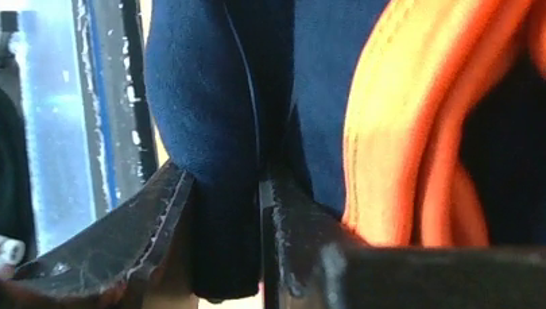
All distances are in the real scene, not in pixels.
The Euclidean distance from point (x=205, y=53) to point (x=46, y=155) measures 57.0 centimeters.
The Euclidean distance from point (x=76, y=120) to point (x=418, y=141) measures 42.0 centimeters.
The Euclidean distance from point (x=345, y=119) to point (x=150, y=146) measures 24.1 centimeters.
Point (x=345, y=119) is at a depth of 8.8 centimeters.
Point (x=46, y=155) lies at roughly 63.2 centimeters from the camera.
